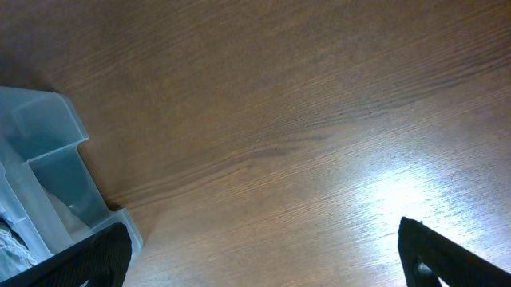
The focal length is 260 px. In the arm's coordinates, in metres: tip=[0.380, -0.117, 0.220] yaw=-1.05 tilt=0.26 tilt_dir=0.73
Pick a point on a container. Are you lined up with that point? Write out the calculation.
Container: at (53, 208)
Spot straight below the gripper: (264, 138)
Error right in the image ~ -0.193 m
Error up in the image ~ -0.052 m
Image right, in the arm's axes = (cos(yaw), sin(yaw)) = (cos(-1.05), sin(-1.05)) = (0.498, -0.867)
Image up, in the arm's axes = (-sin(yaw), cos(yaw)) = (0.867, 0.498)
Move = error right * image right + error up * image up = -0.193 * (0.498, -0.867) + (-0.052) * (0.867, 0.498) = (-0.141, 0.141) m
Target = tip + move = (0.380, -0.117) + (-0.141, 0.141) = (0.239, 0.024) m
Distance to move = sqrt((-0.141)**2 + 0.141**2) = 0.199 m
Lined up (within 0.02 m)? 0.199 >= 0.02, so no
